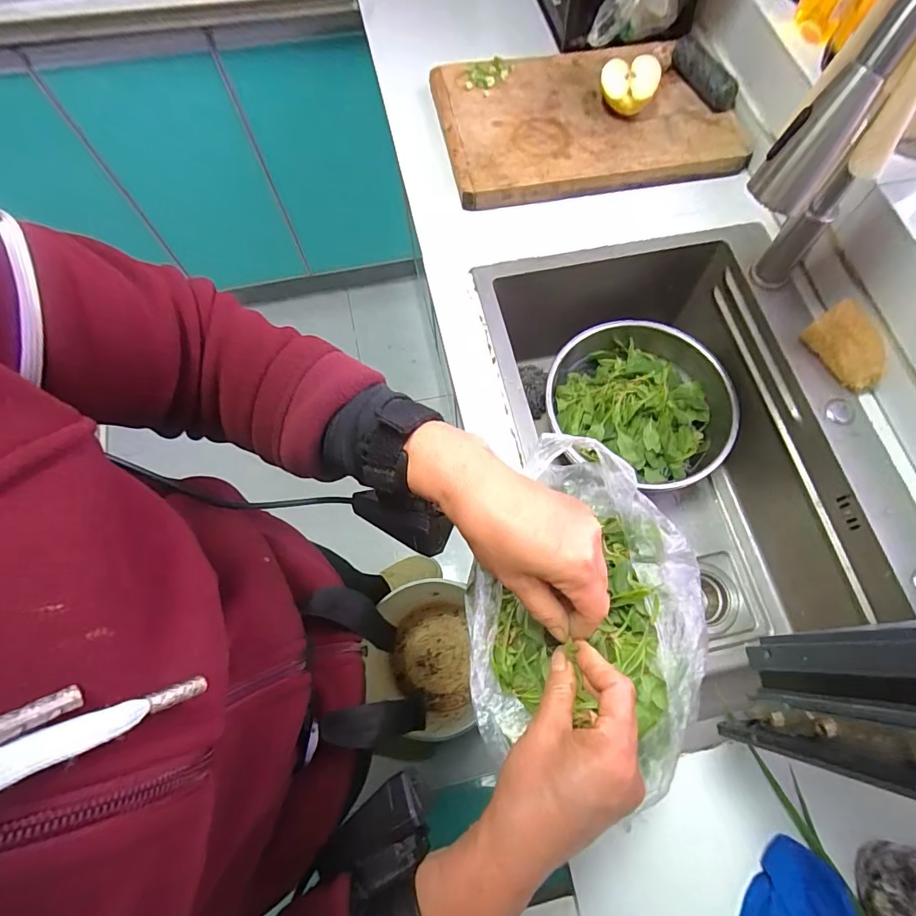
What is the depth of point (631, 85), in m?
0.675
